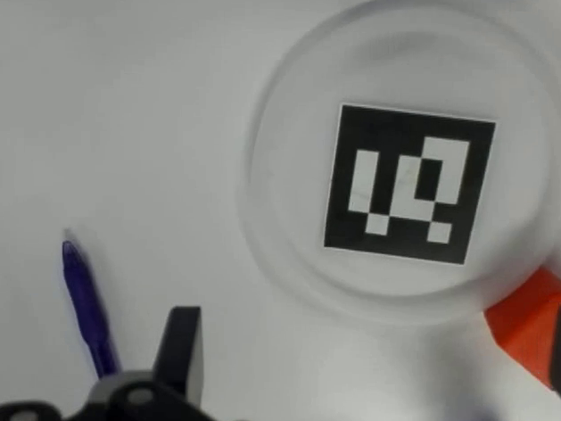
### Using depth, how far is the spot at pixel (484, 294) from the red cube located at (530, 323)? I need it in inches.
1.1 inches

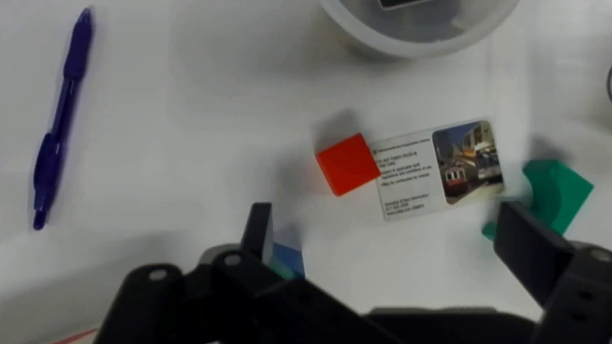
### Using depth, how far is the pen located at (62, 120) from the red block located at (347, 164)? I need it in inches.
7.3 inches

